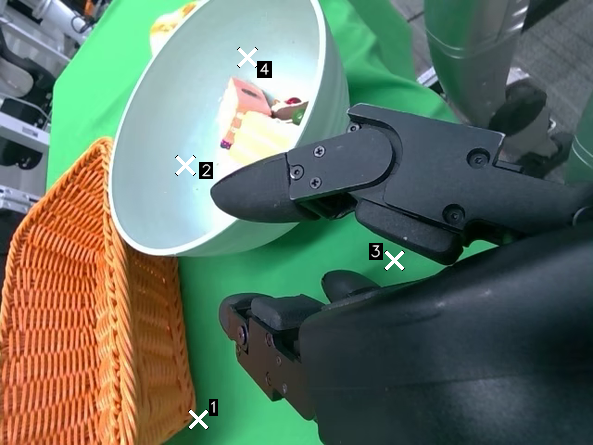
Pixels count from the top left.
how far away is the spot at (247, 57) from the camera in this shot Maybe 30.5 cm.
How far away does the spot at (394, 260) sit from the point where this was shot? Depth: 23.0 cm.
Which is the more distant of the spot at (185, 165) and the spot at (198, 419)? The spot at (185, 165) is further.
